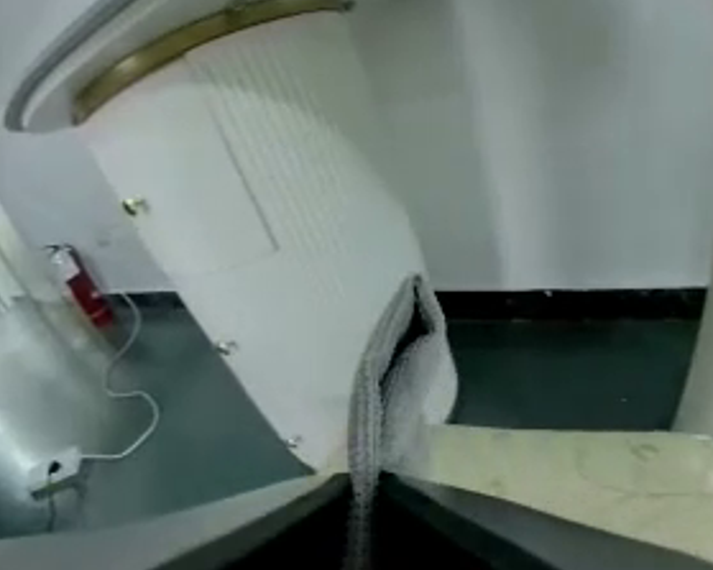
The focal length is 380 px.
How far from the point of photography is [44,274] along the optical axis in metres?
2.36

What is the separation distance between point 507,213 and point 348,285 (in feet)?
1.44

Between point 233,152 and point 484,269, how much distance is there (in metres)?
0.65

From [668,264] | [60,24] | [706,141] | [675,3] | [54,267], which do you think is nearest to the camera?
[60,24]

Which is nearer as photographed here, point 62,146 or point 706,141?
point 706,141

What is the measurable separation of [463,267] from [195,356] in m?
0.93

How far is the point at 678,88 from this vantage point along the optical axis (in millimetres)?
482

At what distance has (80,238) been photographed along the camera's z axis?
1.73m

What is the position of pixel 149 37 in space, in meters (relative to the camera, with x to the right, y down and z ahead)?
(-0.191, -0.227, 0.295)

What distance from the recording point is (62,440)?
107.8 centimetres

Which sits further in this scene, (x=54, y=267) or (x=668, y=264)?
(x=54, y=267)

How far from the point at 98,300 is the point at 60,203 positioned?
53.7 centimetres

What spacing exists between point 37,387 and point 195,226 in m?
1.75

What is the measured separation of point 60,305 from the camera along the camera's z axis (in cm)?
235.1

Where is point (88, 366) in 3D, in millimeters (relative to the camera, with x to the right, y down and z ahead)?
(-1161, 355, 1466)

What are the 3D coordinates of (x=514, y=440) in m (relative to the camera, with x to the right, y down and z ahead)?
(0.089, 0.089, 0.201)

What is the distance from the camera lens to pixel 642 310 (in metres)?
0.73

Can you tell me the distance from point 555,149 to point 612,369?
44.7 cm

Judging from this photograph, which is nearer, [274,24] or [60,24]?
[60,24]

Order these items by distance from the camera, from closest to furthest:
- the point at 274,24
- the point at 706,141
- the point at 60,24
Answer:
the point at 60,24 < the point at 274,24 < the point at 706,141

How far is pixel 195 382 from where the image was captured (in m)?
1.13

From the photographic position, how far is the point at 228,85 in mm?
347

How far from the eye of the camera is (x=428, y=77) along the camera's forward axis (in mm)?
664
